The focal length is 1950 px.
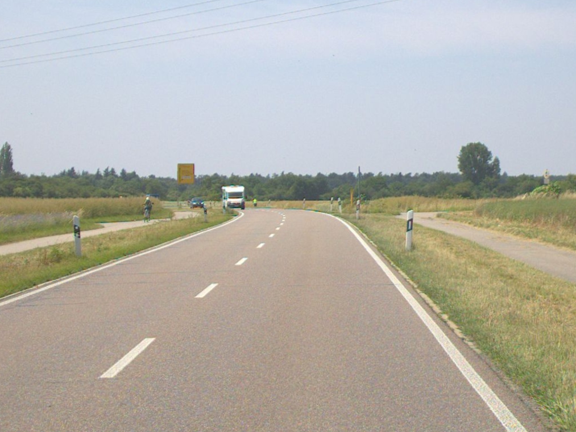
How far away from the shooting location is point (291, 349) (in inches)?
732

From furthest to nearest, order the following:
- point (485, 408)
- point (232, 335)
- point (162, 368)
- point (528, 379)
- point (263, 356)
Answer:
point (232, 335), point (263, 356), point (162, 368), point (528, 379), point (485, 408)

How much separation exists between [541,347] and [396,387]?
300 centimetres

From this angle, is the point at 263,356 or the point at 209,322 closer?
the point at 263,356

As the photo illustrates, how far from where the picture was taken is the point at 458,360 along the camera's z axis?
56.8 ft

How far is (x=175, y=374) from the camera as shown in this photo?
1599 centimetres

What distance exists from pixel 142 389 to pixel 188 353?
10.3 ft

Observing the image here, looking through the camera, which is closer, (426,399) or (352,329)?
(426,399)

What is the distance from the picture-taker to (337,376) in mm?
15833

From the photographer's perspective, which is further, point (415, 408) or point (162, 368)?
point (162, 368)

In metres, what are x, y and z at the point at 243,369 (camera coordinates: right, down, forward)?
(-0.37, 1.29, 16.54)

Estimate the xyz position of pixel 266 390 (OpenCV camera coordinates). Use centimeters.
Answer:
(-16, 132, 1481)

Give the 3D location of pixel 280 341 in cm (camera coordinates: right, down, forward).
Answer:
(-8, 125, 1938)

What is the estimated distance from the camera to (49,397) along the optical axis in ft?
46.9

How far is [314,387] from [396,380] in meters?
0.84

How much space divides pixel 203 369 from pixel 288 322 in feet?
18.4

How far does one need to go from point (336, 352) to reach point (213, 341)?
1.91 m

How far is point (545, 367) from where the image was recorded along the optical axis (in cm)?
1583

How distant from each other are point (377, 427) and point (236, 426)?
0.91 m

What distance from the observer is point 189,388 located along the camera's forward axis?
1492 cm

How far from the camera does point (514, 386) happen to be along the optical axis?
592 inches

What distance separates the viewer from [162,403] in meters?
13.9

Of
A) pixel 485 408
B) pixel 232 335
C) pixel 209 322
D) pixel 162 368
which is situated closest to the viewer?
pixel 485 408
